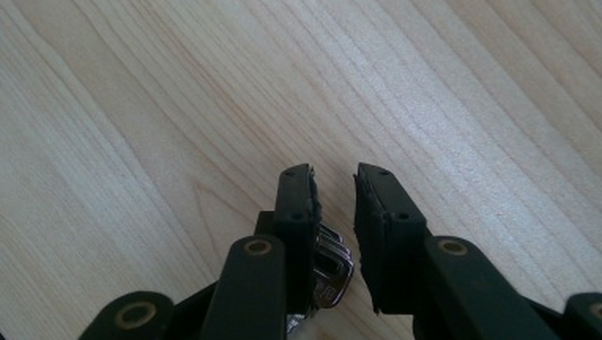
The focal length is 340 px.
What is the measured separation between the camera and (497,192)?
118 mm

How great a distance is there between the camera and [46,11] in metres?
0.133

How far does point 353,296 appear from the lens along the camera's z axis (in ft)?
0.402

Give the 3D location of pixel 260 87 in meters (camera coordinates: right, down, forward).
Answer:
(-0.015, -0.030, 0.125)

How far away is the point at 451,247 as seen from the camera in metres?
0.070

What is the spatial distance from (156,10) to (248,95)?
0.157ft

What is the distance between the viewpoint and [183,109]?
0.420 ft

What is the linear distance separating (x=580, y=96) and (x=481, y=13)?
4.4 cm

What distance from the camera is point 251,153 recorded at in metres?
0.126

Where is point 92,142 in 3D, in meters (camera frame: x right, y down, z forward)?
(-0.080, -0.011, 0.132)

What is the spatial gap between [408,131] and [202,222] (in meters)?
0.082

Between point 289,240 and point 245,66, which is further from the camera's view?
point 245,66

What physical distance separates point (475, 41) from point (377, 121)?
43 millimetres

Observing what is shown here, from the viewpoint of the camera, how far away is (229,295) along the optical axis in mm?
58

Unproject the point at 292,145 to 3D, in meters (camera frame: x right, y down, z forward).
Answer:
(-0.003, -0.009, 0.124)

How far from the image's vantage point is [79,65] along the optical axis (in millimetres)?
132

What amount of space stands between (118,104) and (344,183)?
90 millimetres

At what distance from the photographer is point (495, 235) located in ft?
0.386

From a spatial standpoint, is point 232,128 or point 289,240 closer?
point 289,240

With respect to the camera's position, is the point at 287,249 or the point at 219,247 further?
the point at 219,247

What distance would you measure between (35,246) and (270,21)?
12.6cm
